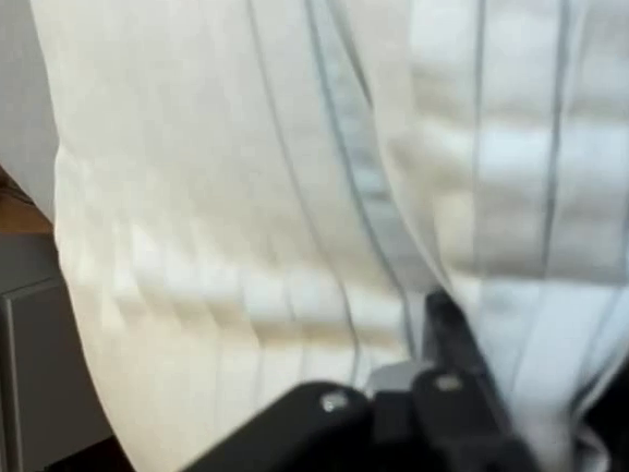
the spot at pixel (448, 227) depth: 5.7 inches.
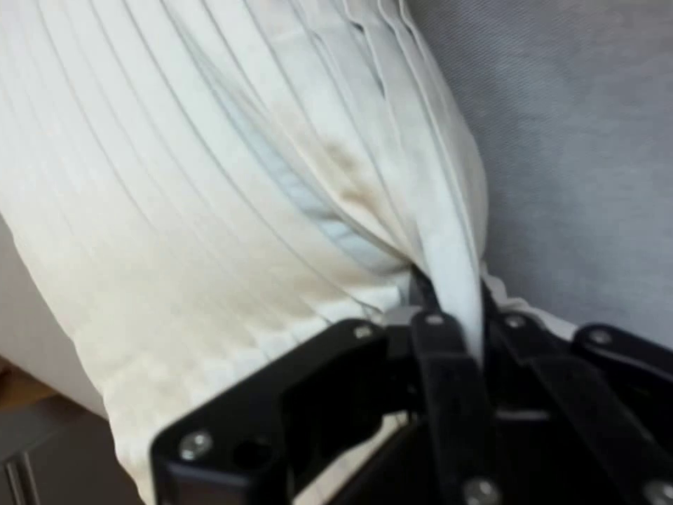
the spot at pixel (451, 247) depth: 5.5 inches.
